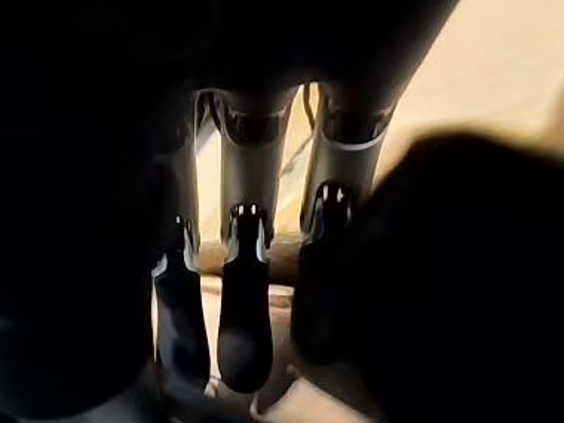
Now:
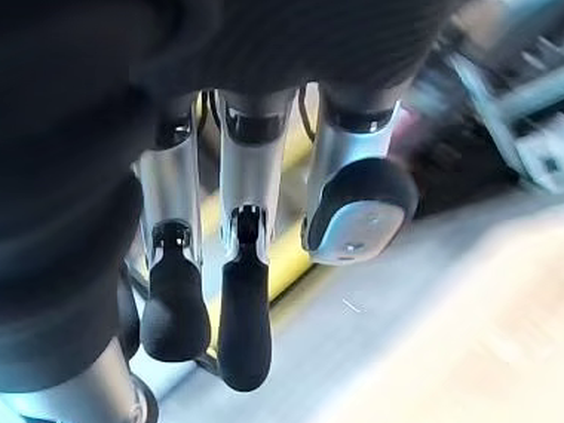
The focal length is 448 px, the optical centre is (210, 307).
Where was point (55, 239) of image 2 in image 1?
on the gripper
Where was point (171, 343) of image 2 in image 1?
moved
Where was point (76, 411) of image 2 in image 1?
on the gripper
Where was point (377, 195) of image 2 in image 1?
moved
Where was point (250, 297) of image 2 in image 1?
moved
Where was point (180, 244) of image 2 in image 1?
moved
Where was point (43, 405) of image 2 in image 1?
on the gripper
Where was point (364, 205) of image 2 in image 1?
moved
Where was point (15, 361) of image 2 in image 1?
on the gripper
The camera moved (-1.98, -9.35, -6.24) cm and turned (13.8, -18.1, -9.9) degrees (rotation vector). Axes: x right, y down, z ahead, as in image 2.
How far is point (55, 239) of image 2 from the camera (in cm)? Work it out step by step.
Match in image 1: it moves with the camera, so can't triangulate
Depth ≈ 5.3 cm
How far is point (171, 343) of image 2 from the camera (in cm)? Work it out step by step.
Match in image 1: it moved, so can't triangulate
Depth ≈ 12.8 cm
